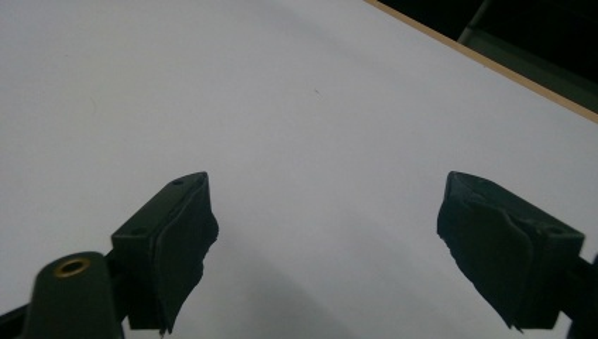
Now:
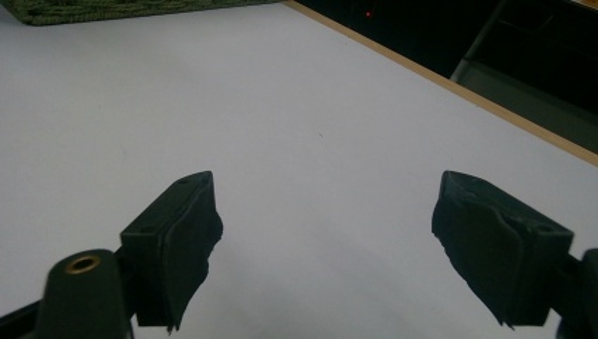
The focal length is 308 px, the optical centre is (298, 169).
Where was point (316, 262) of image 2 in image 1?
[312, 225]
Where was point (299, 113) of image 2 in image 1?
[295, 69]
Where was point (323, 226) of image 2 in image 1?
[320, 188]
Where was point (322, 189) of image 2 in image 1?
[319, 149]
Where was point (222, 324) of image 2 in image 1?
[205, 292]
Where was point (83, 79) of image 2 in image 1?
[49, 27]
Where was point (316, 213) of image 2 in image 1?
[313, 174]
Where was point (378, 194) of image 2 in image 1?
[381, 154]
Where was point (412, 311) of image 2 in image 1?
[418, 278]
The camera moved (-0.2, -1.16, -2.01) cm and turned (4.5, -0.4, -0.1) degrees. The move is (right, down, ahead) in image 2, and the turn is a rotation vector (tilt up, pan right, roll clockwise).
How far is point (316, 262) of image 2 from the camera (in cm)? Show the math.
Match in image 1: (312, 225)
Lens distortion: small
With the camera's turn undone = (312, 225) rotated by (-4.5, 0.4, 0.1) degrees = (314, 250)
Parallax in y = 250 − 262 = -12 px
Pixels from centre = 250 − 169 = 81 px
Depth = (focal length × move down − pixels from centre × move ahead) / parallax = (308 × (-1.16) − 81 × (-2.01)) / (-12) = (-357.28 − (-162.81)) / (-12) = -194.47 / (-12) = 16.2 cm
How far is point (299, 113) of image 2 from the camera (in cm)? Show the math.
Match in image 1: (295, 69)
Lens distortion: small
With the camera's turn undone = (295, 69) rotated by (-4.5, 0.4, 0.1) degrees = (297, 95)
Parallax in y = 95 − 113 = -18 px
Pixels from centre = 95 − 169 = -74 px
Depth = (focal length × move down − pixels from centre × move ahead) / parallax = (308 × (-1.16) − (-74) × (-2.01)) / (-18) = (-357.28 − 148.74) / (-18) = -506.02 / (-18) = 28.1 cm
